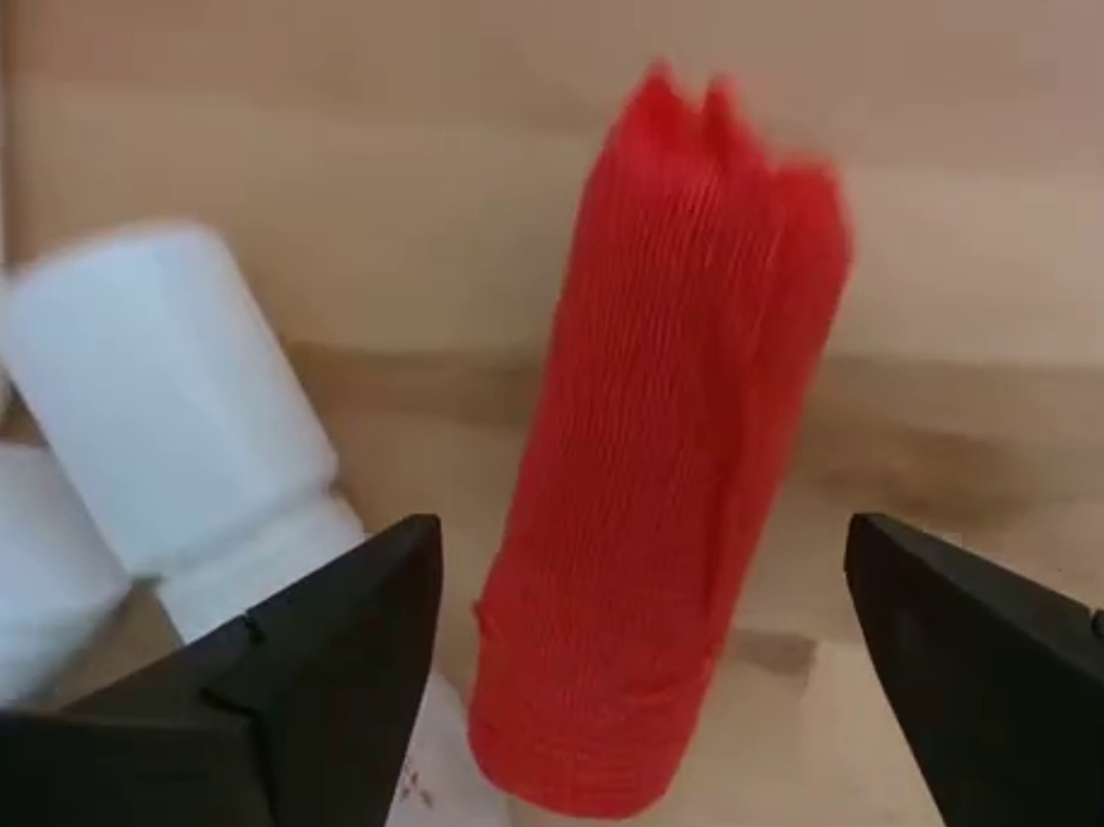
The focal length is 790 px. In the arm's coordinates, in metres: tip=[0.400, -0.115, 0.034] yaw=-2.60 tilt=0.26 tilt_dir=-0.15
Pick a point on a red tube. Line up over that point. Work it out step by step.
Red tube: pixel (654, 452)
Spot straight below the gripper: (673, 535)
Gap right in the picture ~ -0.003 m
Gap up in the picture ~ 0.012 m
Picture right, in the arm's axes = (cos(yaw), sin(yaw)) = (cos(-2.60), sin(-2.60)) = (-0.857, -0.516)
Picture up, in the arm's axes = (-sin(yaw), cos(yaw)) = (0.516, -0.857)
Move = gap right * picture right + gap up * picture up = -0.003 * (-0.857, -0.516) + 0.012 * (0.516, -0.857) = (0.009, -0.009) m
Goal = tip + move = (0.400, -0.115) + (0.009, -0.009) = (0.409, -0.124) m
Length of the move = sqrt(0.009**2 + (-0.009)**2) = 0.013 m
Already lined up (within 0.02 m)? 0.013 < 0.02, so yes
